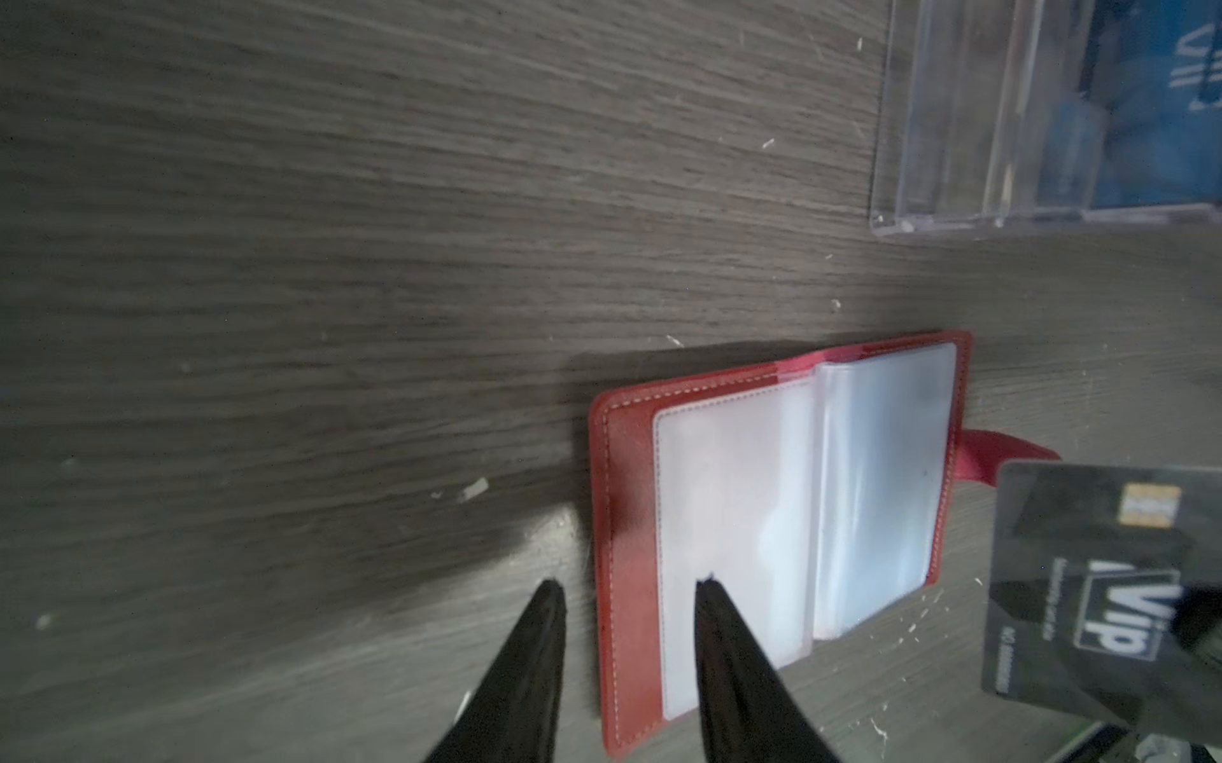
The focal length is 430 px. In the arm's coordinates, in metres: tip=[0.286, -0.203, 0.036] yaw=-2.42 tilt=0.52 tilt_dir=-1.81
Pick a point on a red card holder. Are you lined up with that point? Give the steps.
Red card holder: pixel (837, 388)
Spot straight below the gripper: (575, 549)
Gap right in the picture ≈ 0.087 m
Gap up in the picture ≈ 0.037 m
Picture right, in the arm's axes = (cos(yaw), sin(yaw)) = (cos(-2.42), sin(-2.42)) = (-0.751, -0.661)
Picture up, in the arm's axes = (-sin(yaw), cos(yaw)) = (0.661, -0.751)
Move = gap right × picture right + gap up × picture up = 0.087 × (-0.751, -0.661) + 0.037 × (0.661, -0.751) = (-0.041, -0.085) m
Target = tip + move = (0.286, -0.203) + (-0.041, -0.085) = (0.245, -0.288) m
Distance to move = √((-0.041)² + (-0.085)²) = 0.094 m
Lined up (within 0.02 m)? 0.094 ≥ 0.02, so no
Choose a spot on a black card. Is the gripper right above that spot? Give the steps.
Black card: pixel (1101, 631)
Spot straight below the gripper: (575, 549)
Gap right in the picture ≈ 0.128 m
Gap up in the picture ≈ -0.021 m
Picture right, in the arm's axes = (cos(yaw), sin(yaw)) = (cos(-2.42), sin(-2.42)) = (-0.751, -0.661)
Picture up, in the arm's axes = (-sin(yaw), cos(yaw)) = (0.661, -0.751)
Move = gap right × picture right + gap up × picture up = 0.128 × (-0.751, -0.661) + (-0.021) × (0.661, -0.751) = (-0.110, -0.069) m
Target = tip + move = (0.286, -0.203) + (-0.110, -0.069) = (0.176, -0.272) m
Distance to move = √((-0.110)² + (-0.069)²) = 0.130 m
Lined up (within 0.02 m)? 0.130 ≥ 0.02, so no
